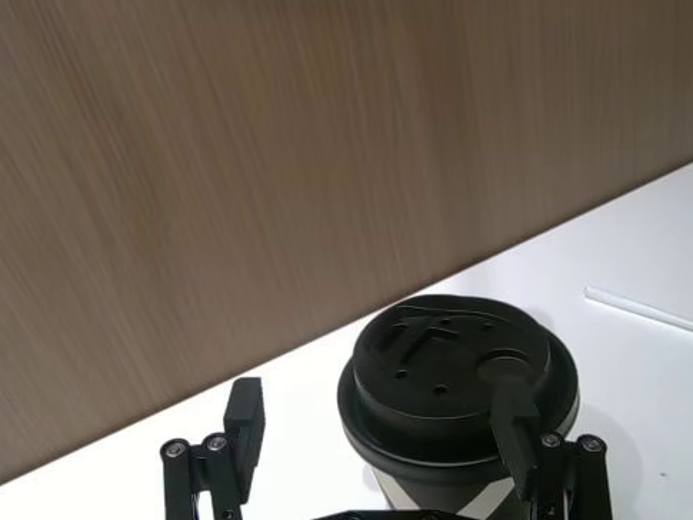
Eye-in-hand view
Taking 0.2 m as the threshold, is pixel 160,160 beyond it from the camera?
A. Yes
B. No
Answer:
A. Yes
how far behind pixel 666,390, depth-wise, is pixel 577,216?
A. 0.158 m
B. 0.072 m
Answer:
A. 0.158 m
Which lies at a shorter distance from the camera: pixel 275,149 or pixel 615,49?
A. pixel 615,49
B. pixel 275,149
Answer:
B. pixel 275,149
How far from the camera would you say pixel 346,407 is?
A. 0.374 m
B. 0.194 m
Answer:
B. 0.194 m
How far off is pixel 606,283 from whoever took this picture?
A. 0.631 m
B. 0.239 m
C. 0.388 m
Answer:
C. 0.388 m
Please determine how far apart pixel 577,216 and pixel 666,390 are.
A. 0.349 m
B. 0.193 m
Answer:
B. 0.193 m
